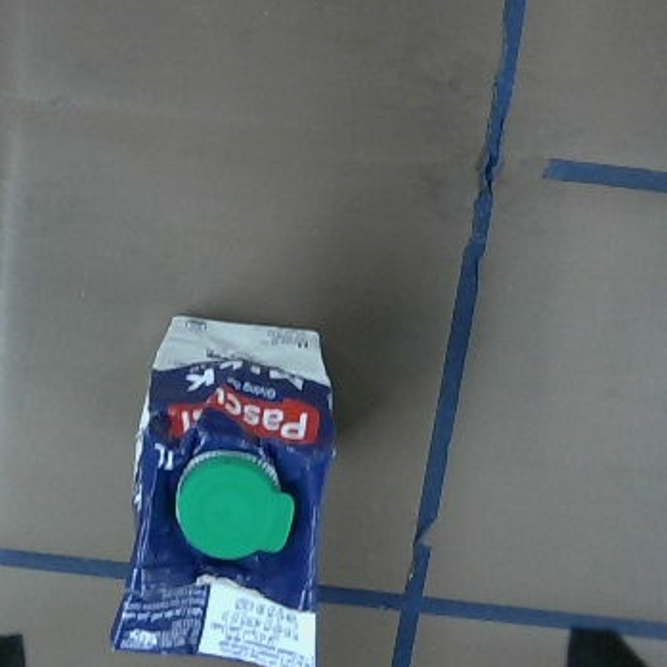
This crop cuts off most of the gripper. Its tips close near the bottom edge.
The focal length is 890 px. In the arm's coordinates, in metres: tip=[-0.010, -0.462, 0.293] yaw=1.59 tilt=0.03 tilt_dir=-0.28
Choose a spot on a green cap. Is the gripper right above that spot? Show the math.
Green cap: at (232, 505)
Where the gripper would land: (271, 484)
Offset right in the picture ≈ -0.012 m
Offset up in the picture ≈ -0.006 m
Picture right, in the arm's axes = (cos(yaw), sin(yaw)) = (cos(1.59), sin(1.59)) = (-0.019, 1.000)
Picture up, in the arm's axes = (-sin(yaw), cos(yaw)) = (-1.000, -0.019)
Move = offset right × picture right + offset up × picture up = -0.012 × (-0.019, 1.000) + (-0.006) × (-1.000, -0.019) = (0.006, -0.012) m
Target = tip + move = (-0.010, -0.462) + (0.006, -0.012) = (-0.004, -0.474) m
Distance to move = √(0.006² + (-0.012)²) = 0.013 m
Lined up (within 0.02 m)? 0.013 < 0.02, so yes
